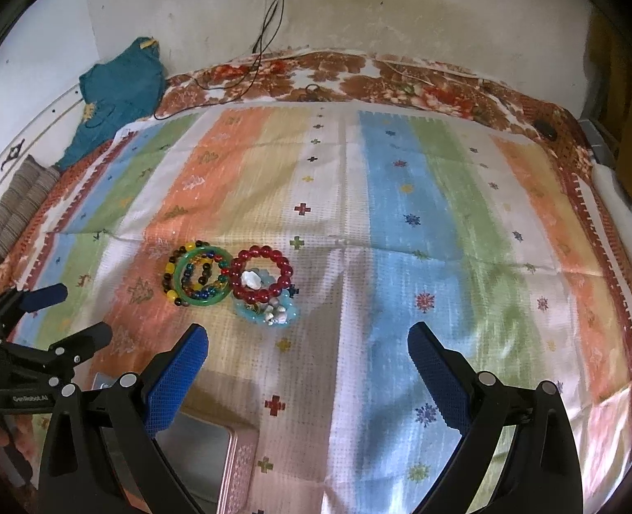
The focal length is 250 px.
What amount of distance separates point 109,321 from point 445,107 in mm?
829

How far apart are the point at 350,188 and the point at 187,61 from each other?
0.92 m

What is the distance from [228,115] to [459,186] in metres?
0.50

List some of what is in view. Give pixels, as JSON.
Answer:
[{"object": "green bangle", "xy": [203, 275]}]

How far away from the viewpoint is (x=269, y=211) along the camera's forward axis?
1.033ft

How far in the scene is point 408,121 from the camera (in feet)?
1.56

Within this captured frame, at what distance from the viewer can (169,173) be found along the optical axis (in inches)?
15.10

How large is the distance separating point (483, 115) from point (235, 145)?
65.1 cm

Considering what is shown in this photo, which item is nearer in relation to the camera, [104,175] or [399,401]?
[399,401]

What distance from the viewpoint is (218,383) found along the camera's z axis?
20.5 cm

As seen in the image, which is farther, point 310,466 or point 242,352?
point 242,352

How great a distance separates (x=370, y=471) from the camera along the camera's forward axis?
0.496 ft

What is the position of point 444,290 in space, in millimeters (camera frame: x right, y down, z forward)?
(140, 37, 248)

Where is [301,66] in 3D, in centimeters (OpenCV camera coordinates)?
(-4.3, -59.6, 62.6)

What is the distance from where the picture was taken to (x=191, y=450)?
0.12 metres

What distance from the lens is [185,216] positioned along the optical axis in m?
0.32

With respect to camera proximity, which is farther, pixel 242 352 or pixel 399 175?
pixel 399 175

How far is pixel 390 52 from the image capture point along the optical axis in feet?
1.99
